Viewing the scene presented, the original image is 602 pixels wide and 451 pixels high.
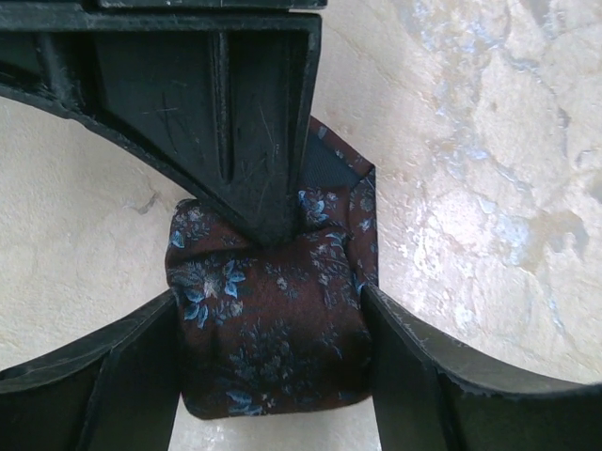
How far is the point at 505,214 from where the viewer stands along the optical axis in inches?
7.63

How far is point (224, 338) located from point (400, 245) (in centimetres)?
9.8

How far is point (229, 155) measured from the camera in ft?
0.367

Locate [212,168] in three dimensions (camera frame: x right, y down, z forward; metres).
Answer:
(-0.025, -0.016, 0.114)

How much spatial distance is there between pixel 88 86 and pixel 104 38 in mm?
12

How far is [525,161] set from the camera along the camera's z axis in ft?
0.653

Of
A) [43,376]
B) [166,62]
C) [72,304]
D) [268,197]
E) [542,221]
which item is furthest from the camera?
[542,221]

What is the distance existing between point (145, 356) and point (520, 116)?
201 mm

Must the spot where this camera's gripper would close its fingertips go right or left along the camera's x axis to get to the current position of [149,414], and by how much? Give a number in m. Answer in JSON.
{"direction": "left", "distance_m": 0.029}

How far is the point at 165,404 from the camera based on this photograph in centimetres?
11.1

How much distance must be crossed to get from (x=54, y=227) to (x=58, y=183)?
0.066ft

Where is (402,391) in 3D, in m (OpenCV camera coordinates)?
(0.023, 0.038, 0.092)

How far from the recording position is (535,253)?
0.630ft

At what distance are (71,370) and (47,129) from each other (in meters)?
0.151

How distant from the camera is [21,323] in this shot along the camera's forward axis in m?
0.169

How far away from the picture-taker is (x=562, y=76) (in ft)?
0.683

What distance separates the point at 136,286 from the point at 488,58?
0.667 feet

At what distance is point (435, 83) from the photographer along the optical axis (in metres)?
0.202

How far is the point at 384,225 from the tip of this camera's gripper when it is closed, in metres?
0.067

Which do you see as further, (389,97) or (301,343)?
(389,97)

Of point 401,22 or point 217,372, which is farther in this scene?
point 401,22

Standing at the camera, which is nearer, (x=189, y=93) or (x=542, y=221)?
(x=189, y=93)

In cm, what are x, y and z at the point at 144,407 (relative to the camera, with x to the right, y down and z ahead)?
(-3.8, 4.4, 9.7)

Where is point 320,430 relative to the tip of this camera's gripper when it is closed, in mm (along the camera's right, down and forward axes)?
(17, 63, 24)

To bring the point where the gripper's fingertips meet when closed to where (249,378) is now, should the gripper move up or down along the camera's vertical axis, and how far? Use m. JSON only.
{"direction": "down", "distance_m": 0.022}

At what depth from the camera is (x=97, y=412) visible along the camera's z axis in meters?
0.073

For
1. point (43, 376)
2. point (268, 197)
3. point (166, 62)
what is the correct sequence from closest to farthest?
point (43, 376) < point (166, 62) < point (268, 197)
